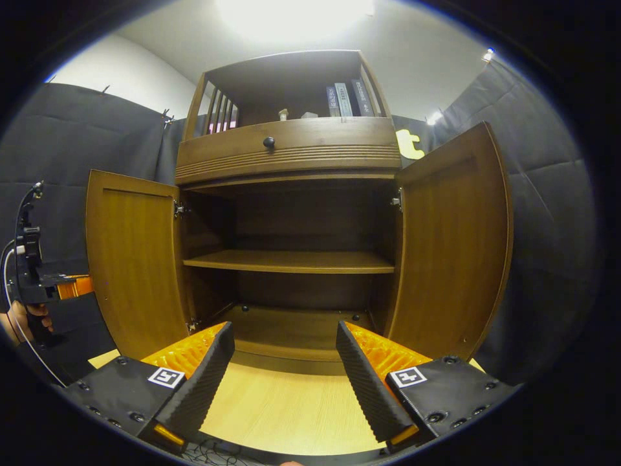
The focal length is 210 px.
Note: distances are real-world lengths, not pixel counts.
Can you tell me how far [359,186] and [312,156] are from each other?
0.177 m

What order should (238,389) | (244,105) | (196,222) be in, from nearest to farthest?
(238,389) < (196,222) < (244,105)

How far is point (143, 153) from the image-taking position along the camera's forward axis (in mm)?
897

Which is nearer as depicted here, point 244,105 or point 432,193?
point 432,193

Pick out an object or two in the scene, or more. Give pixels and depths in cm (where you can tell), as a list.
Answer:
- dark knob [268,142]: 41.5 cm
- brown double-door shoe cabinet [291,162]: 42.5 cm
- light wooden table [284,414]

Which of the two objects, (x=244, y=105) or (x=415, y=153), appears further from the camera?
(x=415, y=153)

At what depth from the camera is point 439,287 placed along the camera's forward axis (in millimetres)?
251

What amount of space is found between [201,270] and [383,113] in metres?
0.732

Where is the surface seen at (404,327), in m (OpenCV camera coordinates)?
(0.195, 0.210, 0.349)

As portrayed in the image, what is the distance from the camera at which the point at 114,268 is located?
0.819ft

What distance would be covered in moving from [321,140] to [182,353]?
1.535ft

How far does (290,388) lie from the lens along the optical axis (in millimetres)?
411

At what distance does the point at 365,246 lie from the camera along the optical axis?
0.799m

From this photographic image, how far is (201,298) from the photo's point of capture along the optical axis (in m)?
0.561

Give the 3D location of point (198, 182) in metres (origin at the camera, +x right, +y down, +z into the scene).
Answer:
(-0.278, -0.146, 0.453)

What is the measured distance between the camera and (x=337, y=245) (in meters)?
0.811

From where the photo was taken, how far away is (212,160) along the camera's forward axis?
1.460ft

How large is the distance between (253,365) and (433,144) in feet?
5.546
